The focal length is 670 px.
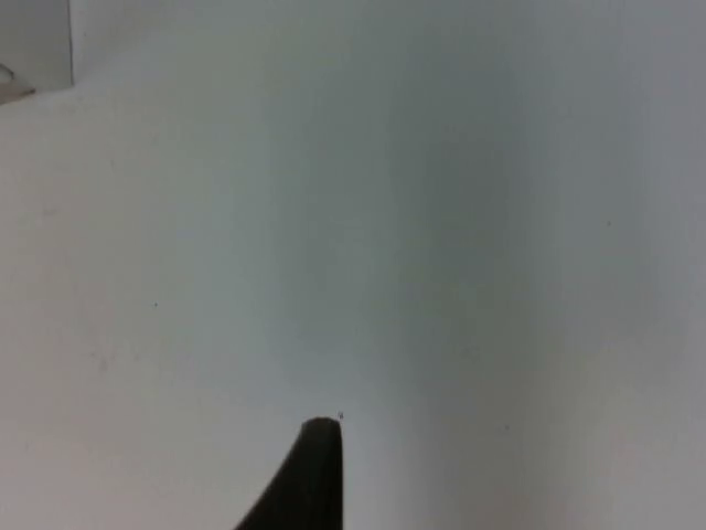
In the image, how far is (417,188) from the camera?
0.30m

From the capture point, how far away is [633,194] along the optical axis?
29.7cm

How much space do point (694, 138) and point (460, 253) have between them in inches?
4.44

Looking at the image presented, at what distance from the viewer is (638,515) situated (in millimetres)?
287

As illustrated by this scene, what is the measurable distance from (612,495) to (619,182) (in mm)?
135

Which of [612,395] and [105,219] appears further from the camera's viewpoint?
[105,219]

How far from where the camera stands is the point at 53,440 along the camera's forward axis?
30.7cm

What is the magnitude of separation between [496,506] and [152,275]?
0.604 feet

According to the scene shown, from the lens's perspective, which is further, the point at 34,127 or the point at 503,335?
the point at 34,127

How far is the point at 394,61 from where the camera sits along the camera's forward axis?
30.9 centimetres

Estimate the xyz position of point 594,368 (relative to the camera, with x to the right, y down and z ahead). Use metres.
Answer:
(0.105, 0.036, 0.293)

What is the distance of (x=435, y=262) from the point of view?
0.30 meters

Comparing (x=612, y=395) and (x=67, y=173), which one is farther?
(x=67, y=173)

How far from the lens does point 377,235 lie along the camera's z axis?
0.996 feet

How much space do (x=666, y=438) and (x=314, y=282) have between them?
16.5cm

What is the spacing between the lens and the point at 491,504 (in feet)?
0.96

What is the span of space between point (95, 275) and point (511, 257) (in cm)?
18.9

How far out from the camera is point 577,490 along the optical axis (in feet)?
0.95

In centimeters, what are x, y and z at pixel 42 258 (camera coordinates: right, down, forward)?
(-14.3, -1.2, 31.4)

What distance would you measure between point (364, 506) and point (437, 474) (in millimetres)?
35

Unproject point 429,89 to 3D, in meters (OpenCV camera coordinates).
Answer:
(0.035, -0.088, 0.307)
